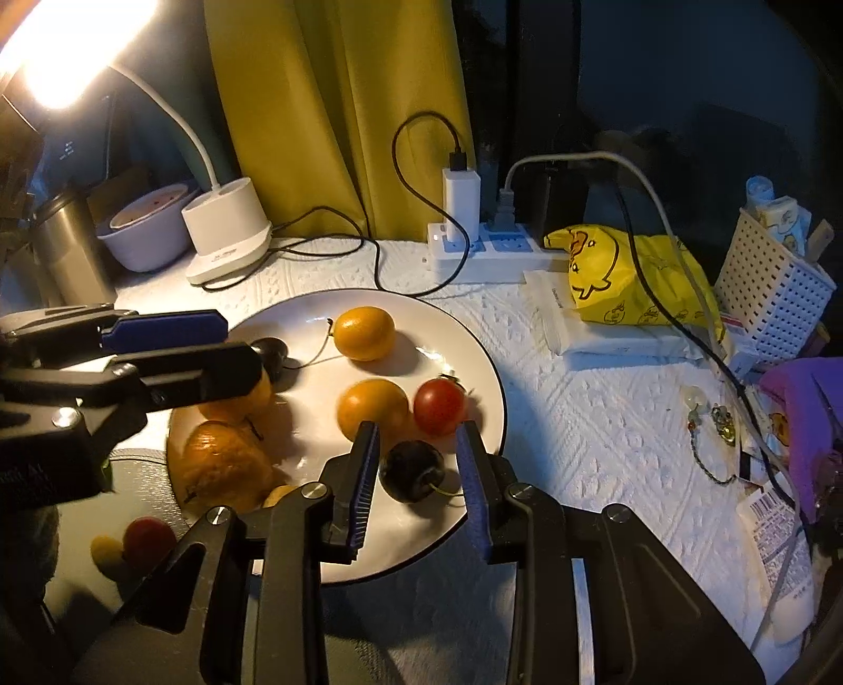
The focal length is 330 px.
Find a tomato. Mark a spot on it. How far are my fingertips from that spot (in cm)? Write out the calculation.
Where the fingertips would meet: at (420, 434), depth ≈ 12.9 cm
Tomato: at (440, 398), depth ≈ 14.7 cm
Forward = object depth - fingertip depth = 14.7 - 12.9 = 1.8 cm
Right of the fingertips ≈ 0.9 cm
Down from the fingertips ≈ -1.2 cm
Distance = sqrt(forward^2 + right^2 + down^2) = sqrt(1.8^2 + 0.9^2 + (-1.2)^2) = 2.3 cm
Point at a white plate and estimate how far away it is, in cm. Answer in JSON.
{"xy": [303, 436], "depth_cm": 15.9}
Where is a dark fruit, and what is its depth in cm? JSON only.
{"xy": [414, 465], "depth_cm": 12.5}
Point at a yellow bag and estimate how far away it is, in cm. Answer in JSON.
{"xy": [607, 291], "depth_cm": 17.6}
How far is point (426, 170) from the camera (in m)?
0.258
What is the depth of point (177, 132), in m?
0.220
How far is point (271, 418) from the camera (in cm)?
16.6
